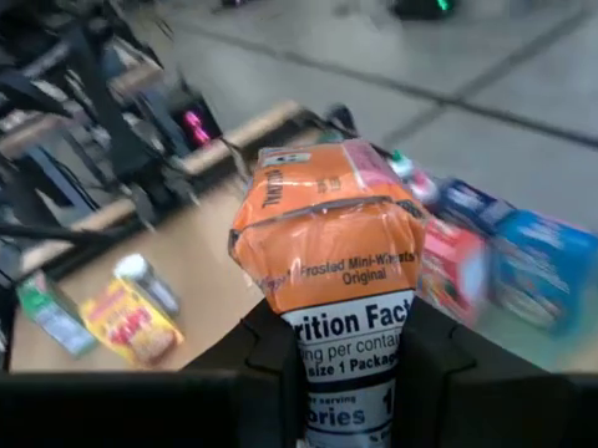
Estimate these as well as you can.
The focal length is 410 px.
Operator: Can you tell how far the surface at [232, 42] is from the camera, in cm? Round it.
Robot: 476 centimeters.
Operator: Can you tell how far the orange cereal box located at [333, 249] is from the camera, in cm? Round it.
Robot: 7 centimeters.
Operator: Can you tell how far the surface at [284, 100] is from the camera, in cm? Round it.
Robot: 318 centimeters.
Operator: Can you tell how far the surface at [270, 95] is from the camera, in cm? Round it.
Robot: 334 centimeters.
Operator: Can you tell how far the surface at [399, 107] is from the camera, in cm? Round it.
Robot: 255 centimeters.
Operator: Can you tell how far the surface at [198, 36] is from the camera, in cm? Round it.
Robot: 510 centimeters.
